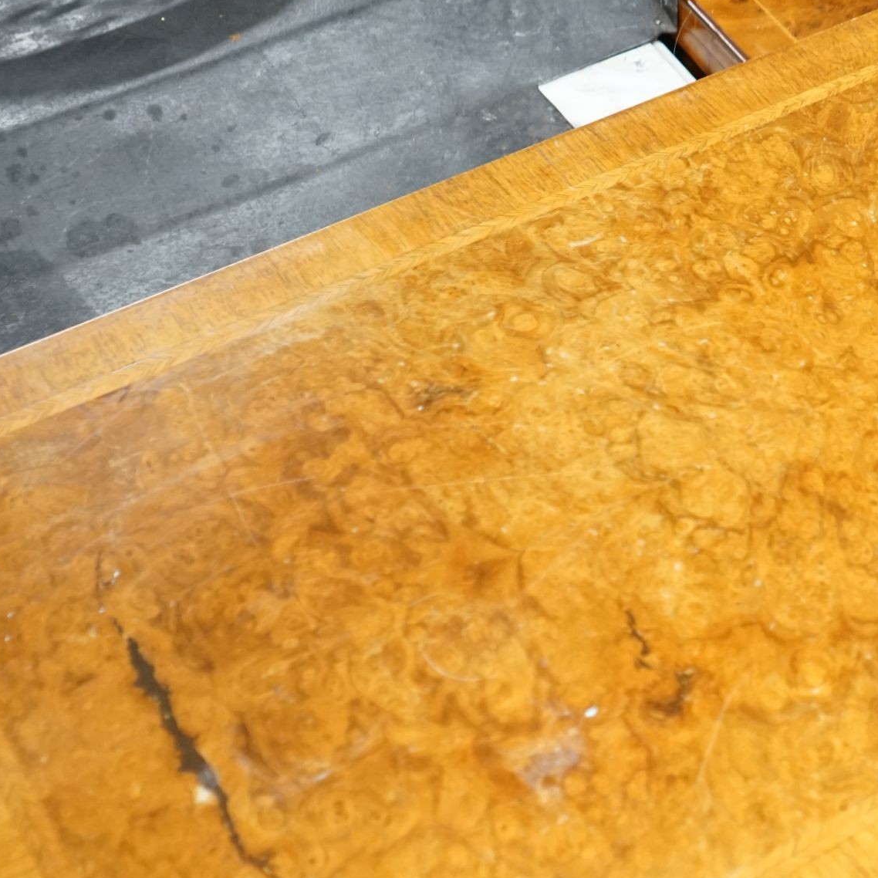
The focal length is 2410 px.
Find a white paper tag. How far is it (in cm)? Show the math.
Location: (616, 82)
Opposite edges: (551, 101), (680, 64)
Apparent size = sqrt((680 - 551)^2 + (101 - 64)^2) = 134 px
Real size: about 8.6 cm
Depth = focal length * real size / apparent size = 2410 * 8.6 / 134 = 154.7 cm
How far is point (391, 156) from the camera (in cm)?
151.1
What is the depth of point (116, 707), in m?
1.038
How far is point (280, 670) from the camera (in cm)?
105.0
